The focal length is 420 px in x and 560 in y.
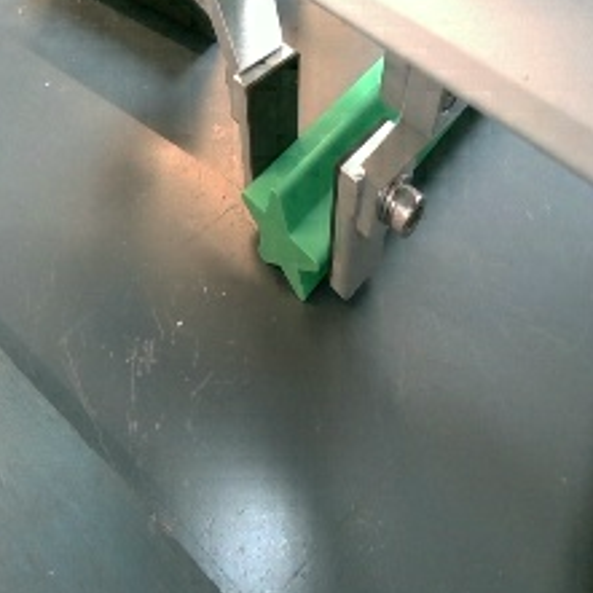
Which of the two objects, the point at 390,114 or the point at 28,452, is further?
the point at 390,114

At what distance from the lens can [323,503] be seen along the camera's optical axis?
11.9 centimetres

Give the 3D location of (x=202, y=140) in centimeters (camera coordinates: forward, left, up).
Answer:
(18.5, 4.2, 5.2)

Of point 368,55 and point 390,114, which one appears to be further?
point 368,55

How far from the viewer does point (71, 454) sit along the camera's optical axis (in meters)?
0.112

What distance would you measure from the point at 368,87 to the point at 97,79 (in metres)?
0.137

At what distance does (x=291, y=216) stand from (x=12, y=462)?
0.092 m

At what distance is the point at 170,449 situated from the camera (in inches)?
5.00

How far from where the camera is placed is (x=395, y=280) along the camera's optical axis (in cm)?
15.1

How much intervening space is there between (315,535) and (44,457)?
75 millimetres

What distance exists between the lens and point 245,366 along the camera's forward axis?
138 mm

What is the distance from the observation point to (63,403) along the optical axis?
0.440 feet

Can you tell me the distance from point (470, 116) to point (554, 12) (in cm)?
13.6

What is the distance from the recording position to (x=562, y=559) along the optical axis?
11.1 cm

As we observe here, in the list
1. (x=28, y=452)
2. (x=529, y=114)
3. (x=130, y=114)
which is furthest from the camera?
(x=130, y=114)

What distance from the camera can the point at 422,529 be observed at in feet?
0.378

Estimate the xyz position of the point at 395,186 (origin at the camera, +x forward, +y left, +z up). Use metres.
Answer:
(0.104, -0.024, 0.020)

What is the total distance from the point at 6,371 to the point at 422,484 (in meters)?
0.127

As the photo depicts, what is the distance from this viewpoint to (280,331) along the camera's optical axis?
14.3 centimetres

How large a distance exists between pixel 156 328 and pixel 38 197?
0.077m

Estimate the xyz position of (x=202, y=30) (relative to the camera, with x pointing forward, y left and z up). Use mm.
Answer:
(214, 48, 102)

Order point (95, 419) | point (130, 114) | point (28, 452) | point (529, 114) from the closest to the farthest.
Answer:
point (529, 114), point (28, 452), point (95, 419), point (130, 114)
